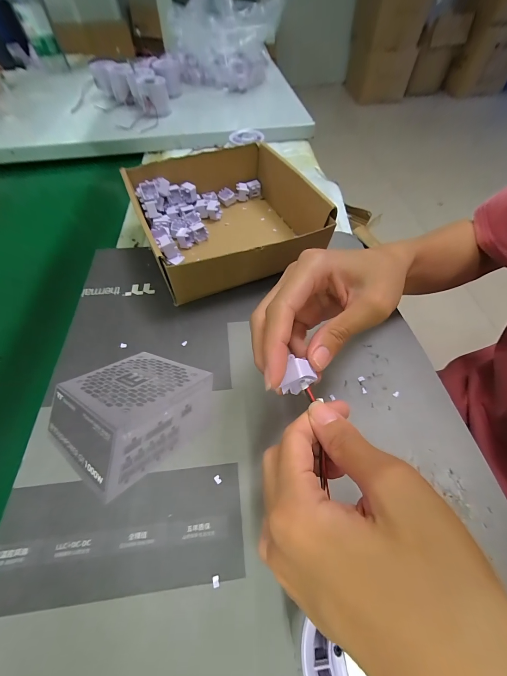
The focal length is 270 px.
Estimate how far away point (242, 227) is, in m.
0.315
